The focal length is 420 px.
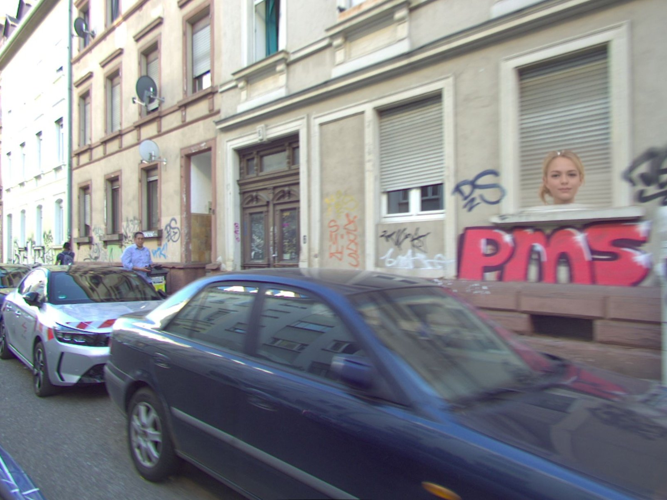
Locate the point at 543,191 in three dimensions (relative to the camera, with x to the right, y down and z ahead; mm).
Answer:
(2862, -774, 5725)

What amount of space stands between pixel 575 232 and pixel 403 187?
252 centimetres

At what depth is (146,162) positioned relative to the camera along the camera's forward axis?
10.9 metres

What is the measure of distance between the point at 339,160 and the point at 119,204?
892cm

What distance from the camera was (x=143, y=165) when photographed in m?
11.9

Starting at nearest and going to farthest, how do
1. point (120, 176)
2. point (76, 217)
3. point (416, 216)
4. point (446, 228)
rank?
point (446, 228) → point (416, 216) → point (120, 176) → point (76, 217)

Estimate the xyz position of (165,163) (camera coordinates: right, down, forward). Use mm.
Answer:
(-4515, -2257, 11085)

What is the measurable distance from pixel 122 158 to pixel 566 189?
12.3 m

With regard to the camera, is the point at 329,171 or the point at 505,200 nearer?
the point at 505,200

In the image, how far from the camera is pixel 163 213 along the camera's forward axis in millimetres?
11134

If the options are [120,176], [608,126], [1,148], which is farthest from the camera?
[1,148]

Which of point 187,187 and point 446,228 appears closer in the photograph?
point 446,228

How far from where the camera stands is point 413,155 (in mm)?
6470

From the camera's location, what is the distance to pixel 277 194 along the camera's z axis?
334 inches

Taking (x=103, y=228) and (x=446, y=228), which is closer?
(x=446, y=228)

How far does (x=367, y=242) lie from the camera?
22.2 feet

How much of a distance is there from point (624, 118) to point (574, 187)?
1127 mm

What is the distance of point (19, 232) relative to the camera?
67.7 feet

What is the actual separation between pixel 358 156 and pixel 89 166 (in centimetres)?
1196

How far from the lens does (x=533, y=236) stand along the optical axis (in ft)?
17.0

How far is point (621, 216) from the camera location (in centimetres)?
458

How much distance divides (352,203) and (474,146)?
218 cm

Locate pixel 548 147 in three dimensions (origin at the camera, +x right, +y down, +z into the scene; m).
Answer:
(2.67, -1.24, 5.22)
